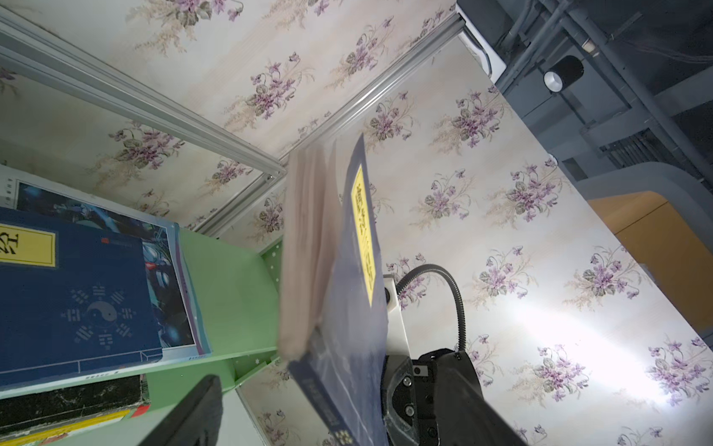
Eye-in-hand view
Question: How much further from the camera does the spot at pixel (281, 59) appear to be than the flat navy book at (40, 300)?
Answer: roughly 11.3 in

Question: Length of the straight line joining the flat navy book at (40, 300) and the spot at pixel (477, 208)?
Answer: roughly 30.1 in

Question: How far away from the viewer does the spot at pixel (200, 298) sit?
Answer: roughly 14.6 in

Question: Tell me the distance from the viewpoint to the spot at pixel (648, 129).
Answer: roughly 80.9 in

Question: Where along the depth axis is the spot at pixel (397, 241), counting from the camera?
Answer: roughly 29.6 in

